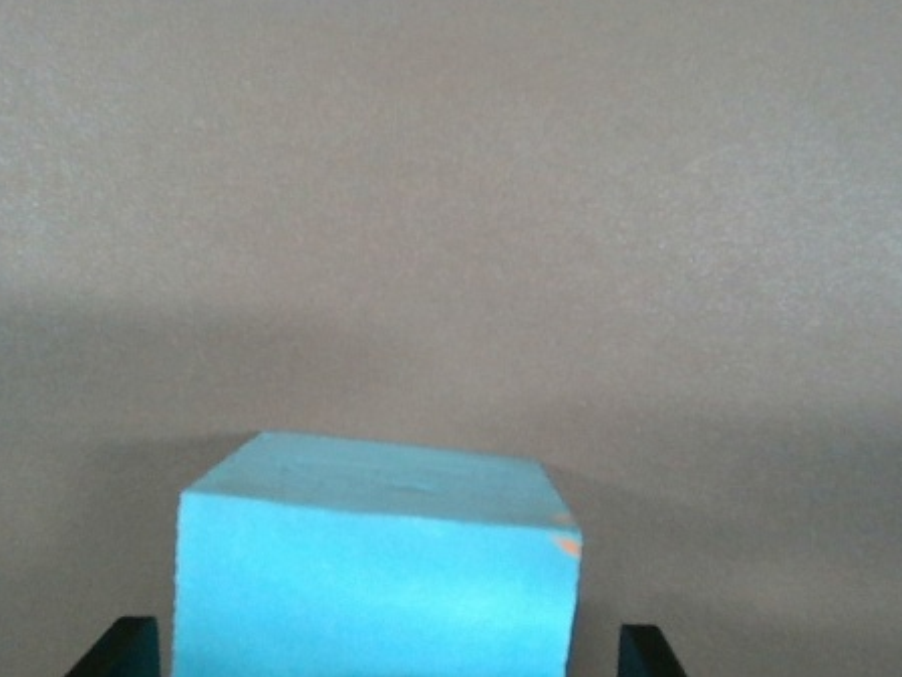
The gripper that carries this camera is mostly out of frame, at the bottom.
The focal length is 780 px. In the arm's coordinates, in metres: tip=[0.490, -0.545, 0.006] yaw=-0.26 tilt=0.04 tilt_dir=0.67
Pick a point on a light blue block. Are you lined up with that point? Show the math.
Light blue block: at (375, 663)
Spot straight below the gripper: (390, 662)
Error right in the image ≈ 0.000 m
Error up in the image ≈ 0.022 m
Image right, in the arm's axes = (cos(yaw), sin(yaw)) = (cos(-0.26), sin(-0.26)) = (0.966, -0.257)
Image up, in the arm's axes = (-sin(yaw), cos(yaw)) = (0.257, 0.966)
Move = error right · image right + error up · image up = 0.000 · (0.966, -0.257) + 0.022 · (0.257, 0.966) = (0.006, 0.021) m
New position = tip + move = (0.490, -0.545) + (0.006, 0.021) = (0.496, -0.524) m
Length of the move = √(0.006² + 0.021²) = 0.022 m
Lined up (within 0.02 m)? 0.022 ≥ 0.02, so no
